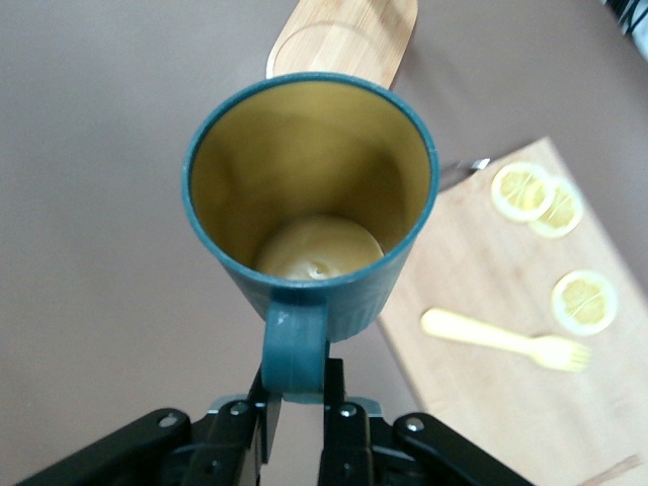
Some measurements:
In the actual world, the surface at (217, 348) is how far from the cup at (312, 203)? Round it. The surface at (217, 348) and the cup at (312, 203) are 26 centimetres apart.
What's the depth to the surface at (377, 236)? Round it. The range from the camera to the surface at (377, 236) is 19 centimetres.
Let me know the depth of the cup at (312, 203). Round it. Looking through the camera, the cup at (312, 203) is about 19 centimetres away.
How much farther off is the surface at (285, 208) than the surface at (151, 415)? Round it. The depth of the surface at (285, 208) exceeds that of the surface at (151, 415) by 7 centimetres.
